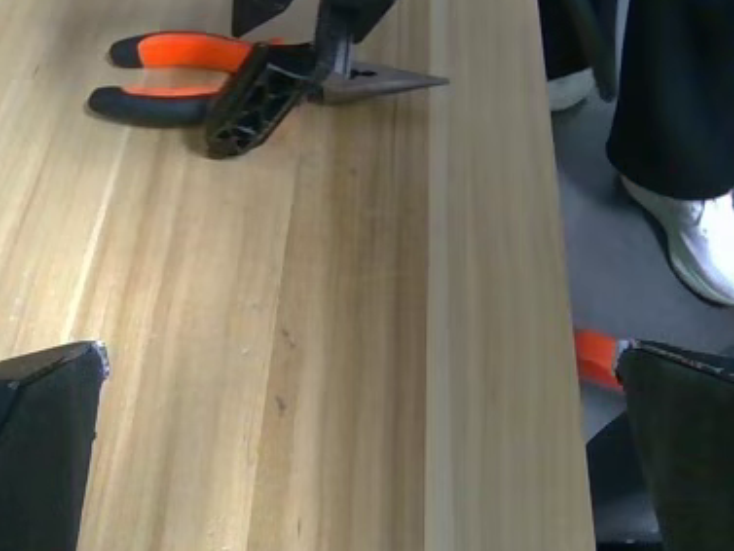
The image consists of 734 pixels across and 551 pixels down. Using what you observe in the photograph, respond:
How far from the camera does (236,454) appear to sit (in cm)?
25.8

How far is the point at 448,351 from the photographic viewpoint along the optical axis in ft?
0.933

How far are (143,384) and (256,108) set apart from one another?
118mm

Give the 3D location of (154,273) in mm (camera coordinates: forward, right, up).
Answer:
(299, -85, 1)

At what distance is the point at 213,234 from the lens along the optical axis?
1.022ft

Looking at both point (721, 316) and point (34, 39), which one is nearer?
point (34, 39)

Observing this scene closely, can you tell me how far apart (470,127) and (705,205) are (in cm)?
84.5

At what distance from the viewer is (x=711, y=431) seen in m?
0.085

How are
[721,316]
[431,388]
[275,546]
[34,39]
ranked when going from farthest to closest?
1. [721,316]
2. [34,39]
3. [431,388]
4. [275,546]

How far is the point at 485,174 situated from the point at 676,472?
0.251 meters

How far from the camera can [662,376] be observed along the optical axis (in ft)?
0.317

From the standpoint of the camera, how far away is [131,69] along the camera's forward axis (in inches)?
14.34

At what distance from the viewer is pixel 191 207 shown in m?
0.319

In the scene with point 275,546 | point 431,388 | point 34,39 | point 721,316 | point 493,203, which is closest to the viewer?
point 275,546

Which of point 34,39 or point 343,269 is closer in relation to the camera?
point 343,269

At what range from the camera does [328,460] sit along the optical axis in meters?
0.259

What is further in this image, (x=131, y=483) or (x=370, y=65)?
(x=370, y=65)

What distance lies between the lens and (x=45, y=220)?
0.310 m

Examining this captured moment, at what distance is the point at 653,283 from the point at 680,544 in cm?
105.5

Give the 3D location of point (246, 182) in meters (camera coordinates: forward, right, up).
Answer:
(0.328, -0.052, 0.040)

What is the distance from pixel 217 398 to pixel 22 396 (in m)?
0.199

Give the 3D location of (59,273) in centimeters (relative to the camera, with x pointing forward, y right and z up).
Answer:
(29.6, -12.3, 0.1)

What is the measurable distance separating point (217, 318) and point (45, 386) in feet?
0.687
